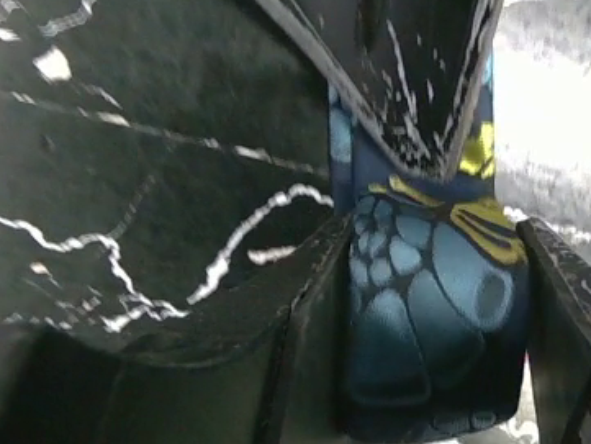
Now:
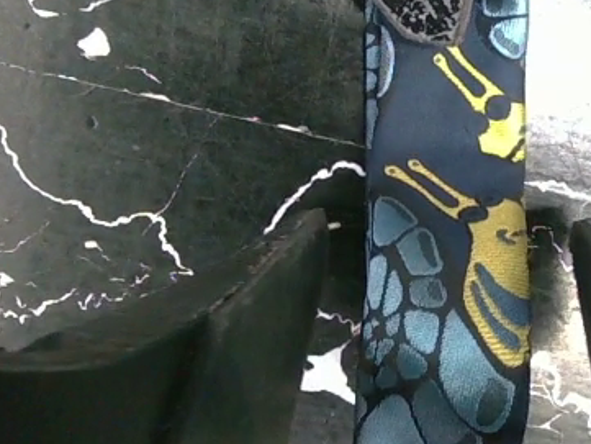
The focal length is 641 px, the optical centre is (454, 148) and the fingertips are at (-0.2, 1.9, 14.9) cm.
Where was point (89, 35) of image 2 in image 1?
[48, 57]
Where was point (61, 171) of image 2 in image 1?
[12, 192]
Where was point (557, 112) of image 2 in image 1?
[512, 141]
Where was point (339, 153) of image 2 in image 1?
[298, 178]
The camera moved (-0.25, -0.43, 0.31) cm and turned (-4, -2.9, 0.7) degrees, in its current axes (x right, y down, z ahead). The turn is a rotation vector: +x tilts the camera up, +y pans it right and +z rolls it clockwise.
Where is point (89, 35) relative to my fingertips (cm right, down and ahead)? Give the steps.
Match in image 1: (48, 57)
Lens distortion: small
Corrected for the turn = (48, 57) rotated by (4, 2.9, -0.7) degrees = (86, 19)
Disparity in y = 19 - 35 = -16 px
Pixels from centre = 19 - 148 = -129 px
Depth = (focal length * move down - pixels from centre * move ahead) / disparity = (641 * (-0.43) - (-129) * 0.31) / (-16) = (-275.63 - (-39.99)) / (-16) = -235.64 / (-16) = 14.7 cm
Right of the camera = (x - centre x) * depth / focal length = (89 - 454) * 14.7 / 641 = -8.4 cm
Down from the camera = (y - centre y) * depth / focal length = (35 - 148) * 14.7 / 641 = -2.6 cm
Offset = (right, down, depth) - fingertips = (-8.4, -2.6, 14.7) - (-0.2, 1.9, 14.9) = (-8.2, -4.5, -0.2) cm
Between the fingers? no
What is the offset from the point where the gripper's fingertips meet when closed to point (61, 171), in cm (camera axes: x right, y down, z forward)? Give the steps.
Match in image 1: (12, 192)
Lens distortion: small
Corrected for the turn = (12, 192) rotated by (4, 2.9, -0.7) degrees = (60, 151)
Disparity in y = 151 - 171 = -20 px
Pixels from centre = 151 - 148 = 3 px
Depth = (focal length * move down - pixels from centre * move ahead) / disparity = (641 * (-0.43) - 3 * 0.31) / (-20) = (-275.63 - 0.93) / (-20) = -276.56 / (-20) = 13.8 cm
Right of the camera = (x - centre x) * depth / focal length = (61 - 454) * 13.8 / 641 = -8.5 cm
Down from the camera = (y - centre y) * depth / focal length = (171 - 148) * 13.8 / 641 = 0.5 cm
Offset = (right, down, depth) - fingertips = (-8.5, 0.5, 13.8) - (-0.2, 1.9, 14.9) = (-8.3, -1.4, -1.1) cm
Between the fingers? no
